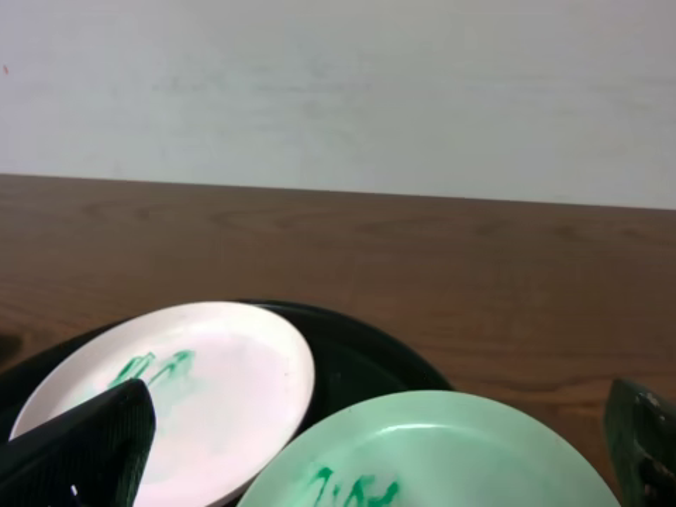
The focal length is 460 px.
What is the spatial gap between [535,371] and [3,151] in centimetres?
87.9

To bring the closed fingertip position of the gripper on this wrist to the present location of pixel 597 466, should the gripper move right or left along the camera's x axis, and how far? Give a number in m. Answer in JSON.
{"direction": "right", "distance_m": 0.153}

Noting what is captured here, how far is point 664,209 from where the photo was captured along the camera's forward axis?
563mm

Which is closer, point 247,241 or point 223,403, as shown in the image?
point 223,403

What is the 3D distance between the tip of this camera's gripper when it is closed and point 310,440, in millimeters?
191

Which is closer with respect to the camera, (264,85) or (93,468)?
(93,468)

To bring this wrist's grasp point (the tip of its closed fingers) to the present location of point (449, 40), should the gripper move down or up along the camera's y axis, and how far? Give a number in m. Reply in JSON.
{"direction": "up", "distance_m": 0.289}

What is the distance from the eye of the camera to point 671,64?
48.4 centimetres

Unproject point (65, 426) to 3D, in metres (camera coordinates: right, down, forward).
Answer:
(-0.043, 0.027, 0.075)

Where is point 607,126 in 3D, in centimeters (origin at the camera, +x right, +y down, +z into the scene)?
(32.9, -15.5, 53.1)

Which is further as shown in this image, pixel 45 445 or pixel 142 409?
pixel 142 409

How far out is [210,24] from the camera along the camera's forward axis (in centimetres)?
59.8

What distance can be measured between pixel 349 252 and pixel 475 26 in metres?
0.303

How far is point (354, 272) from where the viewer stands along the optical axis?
500 mm

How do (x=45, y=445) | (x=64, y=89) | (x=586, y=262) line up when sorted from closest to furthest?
1. (x=45, y=445)
2. (x=586, y=262)
3. (x=64, y=89)

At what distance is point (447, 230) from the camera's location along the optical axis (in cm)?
58.9

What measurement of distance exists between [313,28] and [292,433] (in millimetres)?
484

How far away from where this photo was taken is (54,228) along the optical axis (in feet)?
2.120

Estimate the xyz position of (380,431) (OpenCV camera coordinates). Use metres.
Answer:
(0.026, 0.107, 0.274)

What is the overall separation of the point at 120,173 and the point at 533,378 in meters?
0.676

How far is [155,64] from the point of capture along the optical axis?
644 mm

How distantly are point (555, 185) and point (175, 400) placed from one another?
0.511 meters

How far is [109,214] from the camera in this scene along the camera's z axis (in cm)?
68.3

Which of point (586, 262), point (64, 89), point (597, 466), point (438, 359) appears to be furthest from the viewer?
point (64, 89)

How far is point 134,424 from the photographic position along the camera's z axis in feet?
0.304

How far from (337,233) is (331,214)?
6.3cm

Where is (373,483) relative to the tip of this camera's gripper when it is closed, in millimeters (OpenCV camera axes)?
(14, 94, 158)
